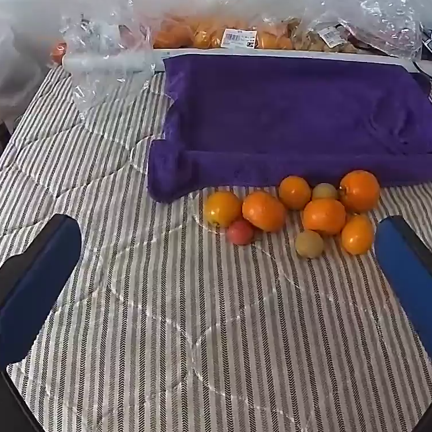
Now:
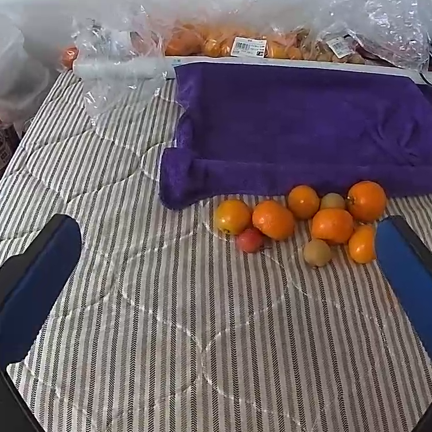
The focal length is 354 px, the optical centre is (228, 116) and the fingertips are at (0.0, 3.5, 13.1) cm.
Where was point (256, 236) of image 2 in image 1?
[247, 228]
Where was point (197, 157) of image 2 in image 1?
[185, 149]
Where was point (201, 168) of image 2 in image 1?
[190, 160]
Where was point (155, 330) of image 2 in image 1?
[144, 325]
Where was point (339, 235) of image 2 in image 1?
[331, 226]
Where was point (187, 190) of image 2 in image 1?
[176, 182]
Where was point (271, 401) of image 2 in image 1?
[264, 398]
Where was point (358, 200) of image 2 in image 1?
[350, 190]
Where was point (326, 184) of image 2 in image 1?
[318, 174]
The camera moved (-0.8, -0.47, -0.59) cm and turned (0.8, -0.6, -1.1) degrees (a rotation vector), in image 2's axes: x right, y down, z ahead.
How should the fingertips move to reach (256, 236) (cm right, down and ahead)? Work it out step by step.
Match in image 1: (247, 228)
Lens distortion: small
With the camera's turn undone = (247, 228) rotated by (-0.8, 0.6, 1.1) degrees = (249, 234)
Shift in x = 249 - 256 = -7 px, too small to triangulate
Depth by eye: about 30.8 cm
Right of the camera: about 2.6 cm
Down from the camera: about 10.8 cm
Offset = (right, down, depth) - fingertips = (2.6, 10.8, 30.8) - (0.0, 3.5, 13.1) = (2.6, 7.3, 17.7) cm
Would the fingertips close on that exact spot? no
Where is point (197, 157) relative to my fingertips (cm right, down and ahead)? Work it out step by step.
Match in image 1: (185, 149)
Lens distortion: small
With the camera's turn undone = (185, 149) rotated by (-0.8, 0.6, 1.1) degrees = (188, 153)
Shift in x = 188 - 197 = -9 px, too small to triangulate
Depth by eye: about 35.7 cm
Right of the camera = (x - centre x) * depth / focal length = (197 - 228) * 35.7 / 354 = -3.1 cm
Down from the camera = (y - centre y) * depth / focal length = (157 - 116) * 35.7 / 354 = 4.1 cm
Offset = (right, down, depth) - fingertips = (-3.1, 4.1, 35.7) - (0.0, 3.5, 13.1) = (-3.1, 0.6, 22.6) cm
Would the fingertips close on that exact spot? no
